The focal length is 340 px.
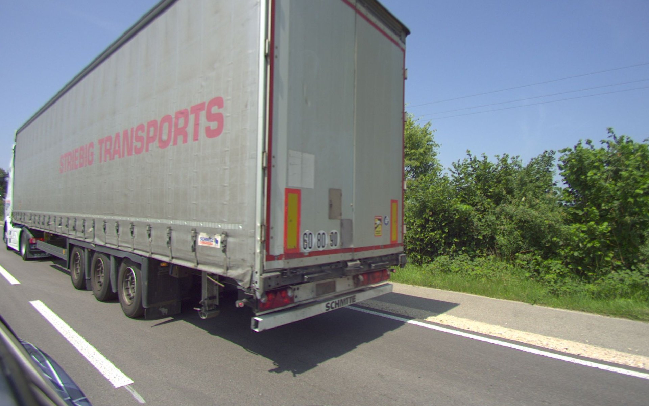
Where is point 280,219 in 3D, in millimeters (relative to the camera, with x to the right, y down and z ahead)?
(-281, 121, 2445)

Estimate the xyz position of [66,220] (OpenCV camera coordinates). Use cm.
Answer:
(-501, 35, 669)

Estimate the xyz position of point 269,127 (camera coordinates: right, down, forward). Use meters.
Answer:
(-0.39, -0.56, 2.61)

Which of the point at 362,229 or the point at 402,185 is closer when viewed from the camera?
the point at 402,185

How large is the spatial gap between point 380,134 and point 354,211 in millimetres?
495

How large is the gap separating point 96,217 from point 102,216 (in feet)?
1.35

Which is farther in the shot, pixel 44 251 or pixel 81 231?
pixel 44 251

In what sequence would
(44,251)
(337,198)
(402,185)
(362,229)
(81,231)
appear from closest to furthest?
(402,185)
(362,229)
(337,198)
(81,231)
(44,251)

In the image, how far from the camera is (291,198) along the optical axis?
8.11 ft

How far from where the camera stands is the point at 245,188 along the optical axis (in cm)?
274

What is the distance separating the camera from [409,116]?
193 cm

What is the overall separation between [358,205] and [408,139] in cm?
50

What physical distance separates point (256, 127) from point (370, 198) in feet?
3.83

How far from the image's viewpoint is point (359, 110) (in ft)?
7.04

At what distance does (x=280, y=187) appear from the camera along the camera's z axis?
8.74 feet

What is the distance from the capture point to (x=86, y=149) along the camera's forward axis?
590 centimetres

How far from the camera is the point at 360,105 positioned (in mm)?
2131

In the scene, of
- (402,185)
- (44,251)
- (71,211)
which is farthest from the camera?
(44,251)

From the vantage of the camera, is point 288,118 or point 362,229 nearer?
point 362,229

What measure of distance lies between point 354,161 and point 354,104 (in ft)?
1.17

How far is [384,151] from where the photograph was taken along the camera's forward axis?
2035mm

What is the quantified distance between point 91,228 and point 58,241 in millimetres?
4009

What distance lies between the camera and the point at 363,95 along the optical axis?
2.15 m
